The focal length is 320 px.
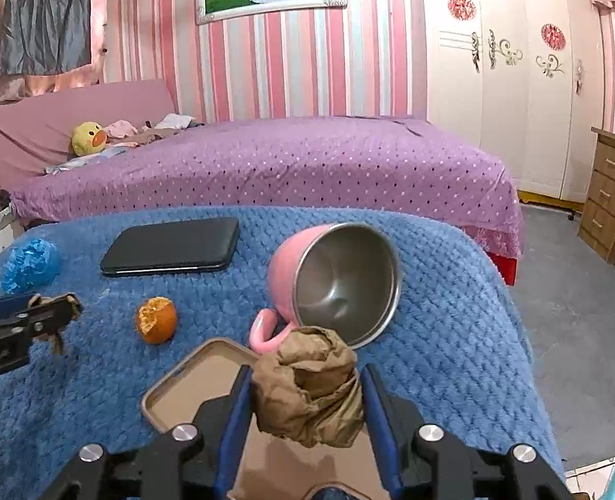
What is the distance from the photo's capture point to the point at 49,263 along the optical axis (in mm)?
290

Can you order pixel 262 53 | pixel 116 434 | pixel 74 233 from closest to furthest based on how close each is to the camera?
pixel 116 434, pixel 74 233, pixel 262 53

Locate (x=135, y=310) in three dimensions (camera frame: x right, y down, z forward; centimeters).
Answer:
(-15.0, 4.9, 25.0)

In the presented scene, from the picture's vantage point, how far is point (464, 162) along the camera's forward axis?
0.84 m

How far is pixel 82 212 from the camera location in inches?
42.00

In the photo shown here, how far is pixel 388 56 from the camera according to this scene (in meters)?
2.36

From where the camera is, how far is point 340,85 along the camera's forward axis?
2549 mm

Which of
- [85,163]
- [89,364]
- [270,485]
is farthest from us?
[85,163]

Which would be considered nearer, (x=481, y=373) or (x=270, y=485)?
(x=270, y=485)

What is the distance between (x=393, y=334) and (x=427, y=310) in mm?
39

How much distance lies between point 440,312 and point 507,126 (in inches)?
93.07

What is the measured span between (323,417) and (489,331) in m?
0.17

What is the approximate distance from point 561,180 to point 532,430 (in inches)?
106.35

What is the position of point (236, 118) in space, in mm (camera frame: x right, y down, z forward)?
(-650, -1234, 2802)

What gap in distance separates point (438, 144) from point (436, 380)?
1002 mm

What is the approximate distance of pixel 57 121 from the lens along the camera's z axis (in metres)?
1.45

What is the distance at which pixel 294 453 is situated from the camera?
0.444 feet

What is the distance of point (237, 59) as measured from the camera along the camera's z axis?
253.6 centimetres

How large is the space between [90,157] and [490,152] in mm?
2596

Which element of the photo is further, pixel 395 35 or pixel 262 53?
pixel 262 53

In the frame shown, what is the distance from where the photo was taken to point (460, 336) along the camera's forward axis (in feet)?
0.64

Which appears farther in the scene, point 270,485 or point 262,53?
point 262,53

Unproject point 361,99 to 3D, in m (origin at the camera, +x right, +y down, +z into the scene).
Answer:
(0.459, -1.318, 2.579)
